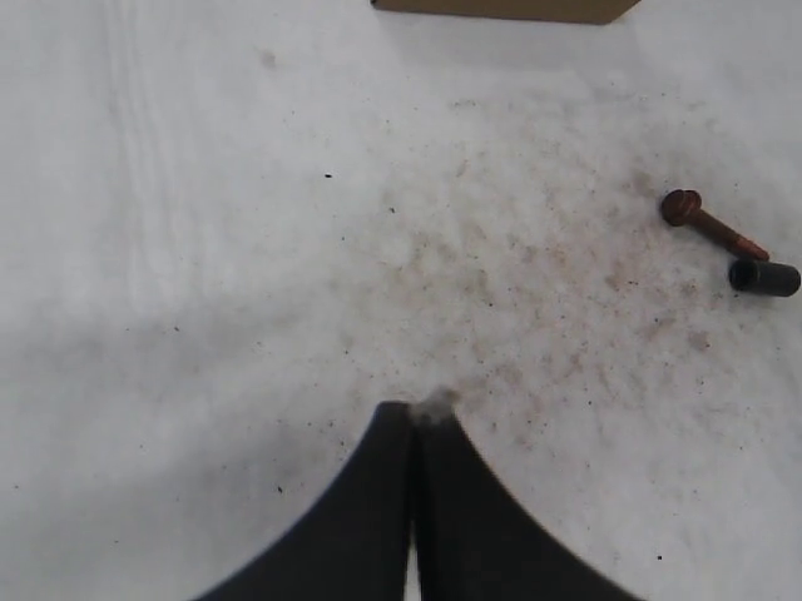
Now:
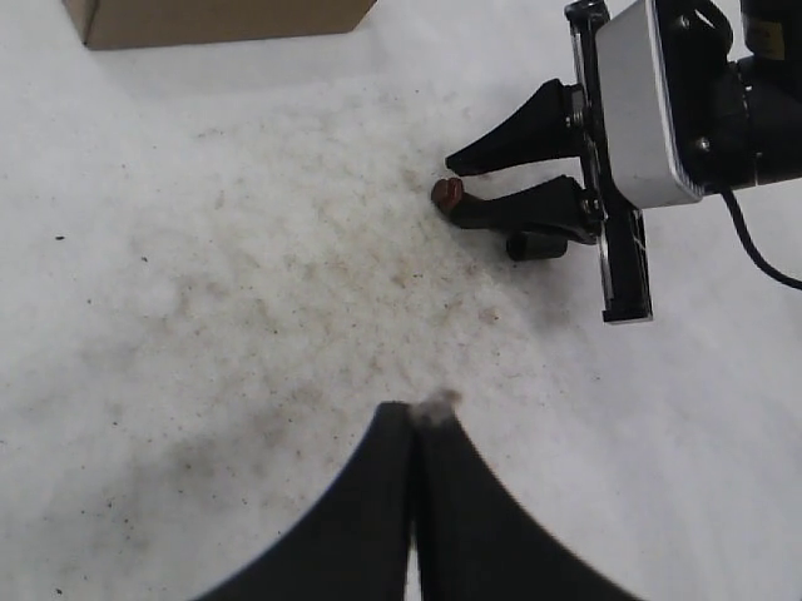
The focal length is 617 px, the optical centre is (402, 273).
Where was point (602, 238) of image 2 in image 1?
out of view
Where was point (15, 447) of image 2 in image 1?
[267, 352]
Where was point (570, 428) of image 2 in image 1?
[765, 481]
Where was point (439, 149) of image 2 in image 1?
[676, 157]
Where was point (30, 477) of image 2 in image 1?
[274, 381]
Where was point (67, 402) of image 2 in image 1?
[311, 323]
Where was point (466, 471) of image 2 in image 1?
on the gripper
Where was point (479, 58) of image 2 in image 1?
[732, 70]
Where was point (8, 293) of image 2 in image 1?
[281, 216]
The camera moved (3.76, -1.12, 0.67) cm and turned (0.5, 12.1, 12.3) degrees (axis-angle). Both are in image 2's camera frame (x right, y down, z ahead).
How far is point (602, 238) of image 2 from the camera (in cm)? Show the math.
In image 1: out of view, so can't triangulate
Depth ≈ 28.4 cm
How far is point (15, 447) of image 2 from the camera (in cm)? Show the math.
In image 1: (267, 352)
Lens distortion: small
Without the rotation = (267, 352) rotated by (-0.5, -12.1, -12.3) degrees = (145, 407)
Parallax in x = 145 - 15 = 130 px
Pixels from centre = 145 - 402 = -257 px
Depth = (focal length × move right - pixels from centre × move ahead) / parallax = (617 × 3.76 - (-257) × 0.67) / 130 = (2319.92 - (-172.19)) / 130 = 2492.11 / 130 = 19.2 cm
